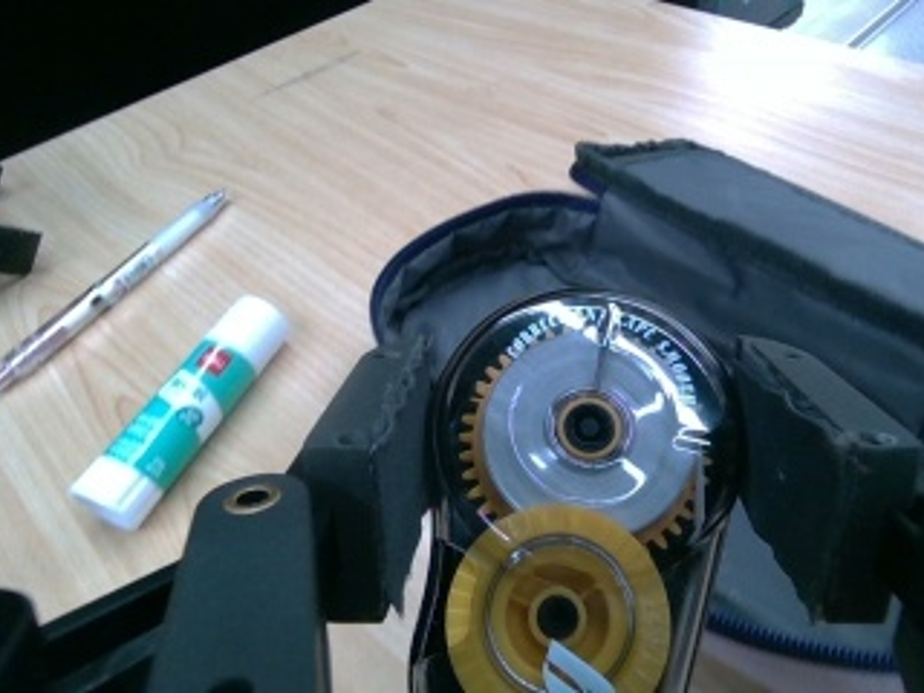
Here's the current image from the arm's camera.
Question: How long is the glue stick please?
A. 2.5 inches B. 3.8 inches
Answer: B.

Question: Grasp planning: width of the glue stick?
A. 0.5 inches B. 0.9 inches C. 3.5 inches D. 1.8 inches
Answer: B.

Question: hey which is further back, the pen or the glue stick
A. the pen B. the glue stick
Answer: A.

